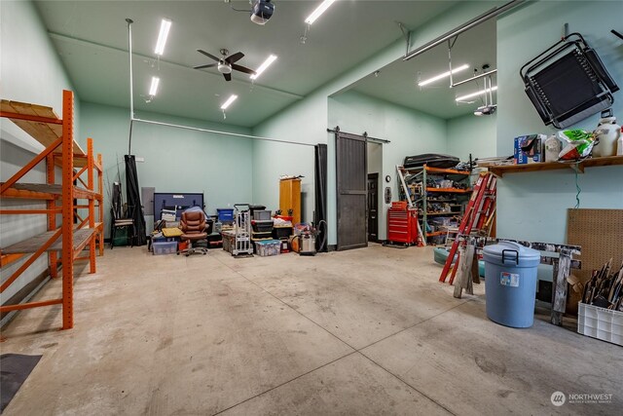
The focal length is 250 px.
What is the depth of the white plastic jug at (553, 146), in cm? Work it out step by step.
Edges: (553, 134), (552, 162)
True span ≈ 27.3 cm
Span in pixels = √((553 - 552)² + (162 - 134)²) = 28 px
Depth = focal length · true span / span in pixels = 250 · 27.3 / 28 = 243.8 cm
